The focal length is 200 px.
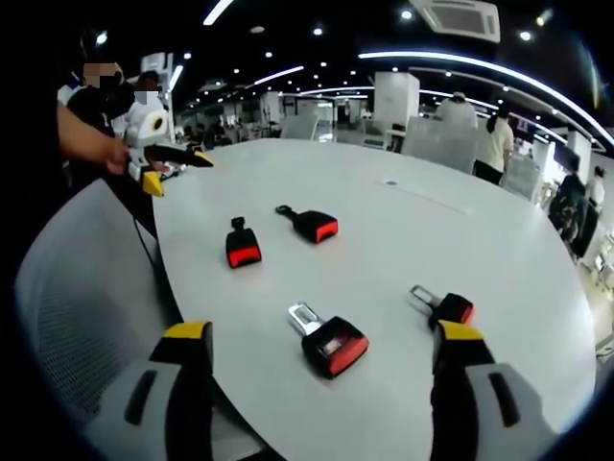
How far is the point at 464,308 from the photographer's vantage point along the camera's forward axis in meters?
0.165

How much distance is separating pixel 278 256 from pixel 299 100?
679.4 centimetres

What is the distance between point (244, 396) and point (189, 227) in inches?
14.13

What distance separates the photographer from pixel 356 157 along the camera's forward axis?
888mm

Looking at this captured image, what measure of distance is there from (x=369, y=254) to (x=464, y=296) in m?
0.161

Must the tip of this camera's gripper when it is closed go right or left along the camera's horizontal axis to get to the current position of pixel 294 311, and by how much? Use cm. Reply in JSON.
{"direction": "left", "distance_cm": 2.6}

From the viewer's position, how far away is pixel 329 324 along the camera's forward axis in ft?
0.580

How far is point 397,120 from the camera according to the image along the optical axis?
386.0cm

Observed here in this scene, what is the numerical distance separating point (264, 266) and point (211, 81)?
6.272 m

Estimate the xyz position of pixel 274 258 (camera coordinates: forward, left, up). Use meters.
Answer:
(0.296, 0.057, -0.035)

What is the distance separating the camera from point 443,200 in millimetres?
485

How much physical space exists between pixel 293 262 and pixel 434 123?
1.143 m

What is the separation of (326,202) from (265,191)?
0.178m

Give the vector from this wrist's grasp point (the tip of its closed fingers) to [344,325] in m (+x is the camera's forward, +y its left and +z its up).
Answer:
(0.048, -0.025, -0.022)

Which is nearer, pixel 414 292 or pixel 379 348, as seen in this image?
pixel 379 348

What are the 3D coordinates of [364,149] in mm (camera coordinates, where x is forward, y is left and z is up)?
(1096, -297, 505)

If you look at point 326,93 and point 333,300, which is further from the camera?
point 326,93

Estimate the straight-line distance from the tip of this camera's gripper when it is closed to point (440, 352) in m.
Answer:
0.079

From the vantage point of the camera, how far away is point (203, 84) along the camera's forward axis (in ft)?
12.868

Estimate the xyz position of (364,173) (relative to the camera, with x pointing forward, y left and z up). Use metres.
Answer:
(0.661, -0.174, 0.212)

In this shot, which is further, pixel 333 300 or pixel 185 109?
pixel 185 109

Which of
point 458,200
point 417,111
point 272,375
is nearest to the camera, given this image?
point 272,375

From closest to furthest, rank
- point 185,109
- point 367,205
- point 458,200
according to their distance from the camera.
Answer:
point 367,205, point 458,200, point 185,109

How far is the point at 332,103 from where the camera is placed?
541.8cm

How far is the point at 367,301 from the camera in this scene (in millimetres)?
227

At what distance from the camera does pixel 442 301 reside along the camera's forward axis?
0.618 ft

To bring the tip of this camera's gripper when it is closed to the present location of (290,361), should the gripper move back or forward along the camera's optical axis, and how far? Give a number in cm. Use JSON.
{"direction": "forward", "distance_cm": 4.0}
